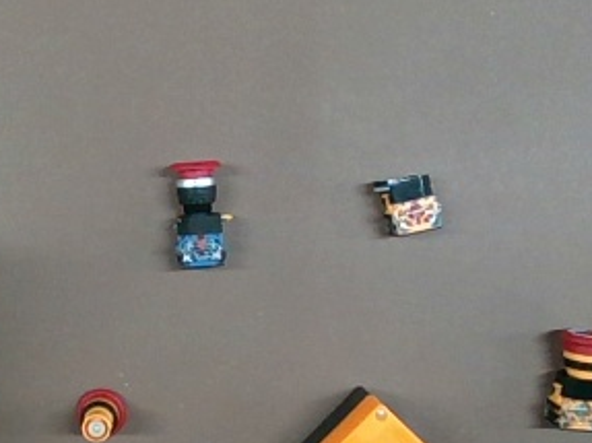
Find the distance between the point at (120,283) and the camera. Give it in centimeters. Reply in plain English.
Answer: The point at (120,283) has a depth from the camera of 60.0 cm.
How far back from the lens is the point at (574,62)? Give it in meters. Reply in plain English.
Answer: In this image, the depth of the point at (574,62) is roughly 0.654 m.
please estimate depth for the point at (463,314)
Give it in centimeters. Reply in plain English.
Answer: Along the camera's viewing axis, the point at (463,314) is 64.3 cm out.
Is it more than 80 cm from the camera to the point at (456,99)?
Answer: nope
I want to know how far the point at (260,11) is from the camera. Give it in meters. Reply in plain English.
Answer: The camera is separated from the point at (260,11) by 0.615 m.
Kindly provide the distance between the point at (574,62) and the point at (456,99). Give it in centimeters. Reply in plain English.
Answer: Straight-line distance, the point at (574,62) to the point at (456,99): 9.4 cm.
